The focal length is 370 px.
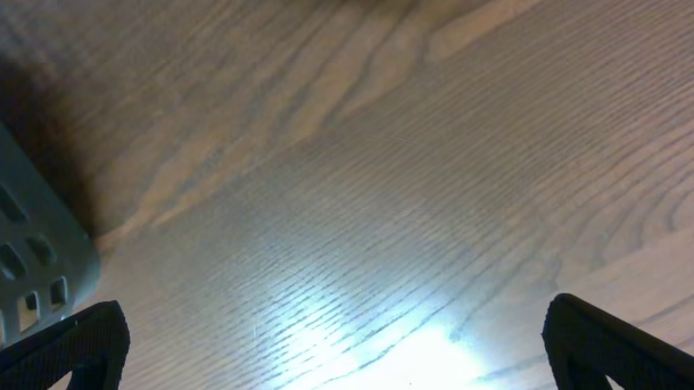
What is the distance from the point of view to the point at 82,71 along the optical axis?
0.810 ft

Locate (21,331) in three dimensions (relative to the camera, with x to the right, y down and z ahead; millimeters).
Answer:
(-164, 69, 184)

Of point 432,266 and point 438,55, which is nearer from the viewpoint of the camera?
point 438,55

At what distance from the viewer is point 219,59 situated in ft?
0.797

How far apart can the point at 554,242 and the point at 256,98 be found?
22.6 cm

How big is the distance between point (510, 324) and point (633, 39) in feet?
0.673

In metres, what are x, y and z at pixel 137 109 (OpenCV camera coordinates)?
(-0.144, -0.058, 0.250)

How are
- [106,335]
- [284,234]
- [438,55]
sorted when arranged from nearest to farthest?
[106,335]
[438,55]
[284,234]

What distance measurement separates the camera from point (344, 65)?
241 mm

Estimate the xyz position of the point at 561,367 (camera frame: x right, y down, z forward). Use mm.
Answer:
(50, 40, 85)

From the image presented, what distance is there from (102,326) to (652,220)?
0.311 meters

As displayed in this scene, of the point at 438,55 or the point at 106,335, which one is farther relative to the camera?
the point at 438,55

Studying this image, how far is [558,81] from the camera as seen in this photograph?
238 mm

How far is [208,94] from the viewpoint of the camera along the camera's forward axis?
0.809ft

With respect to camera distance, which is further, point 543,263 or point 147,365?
point 147,365

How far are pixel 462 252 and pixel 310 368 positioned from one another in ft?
0.462

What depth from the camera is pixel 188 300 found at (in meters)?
0.269

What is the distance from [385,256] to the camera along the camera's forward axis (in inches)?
10.21

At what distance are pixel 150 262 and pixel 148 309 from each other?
0.037m

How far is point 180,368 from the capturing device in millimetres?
278

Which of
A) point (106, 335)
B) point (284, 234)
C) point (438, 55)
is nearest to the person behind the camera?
point (106, 335)

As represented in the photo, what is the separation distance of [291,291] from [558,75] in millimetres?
231

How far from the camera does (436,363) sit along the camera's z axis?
0.888ft
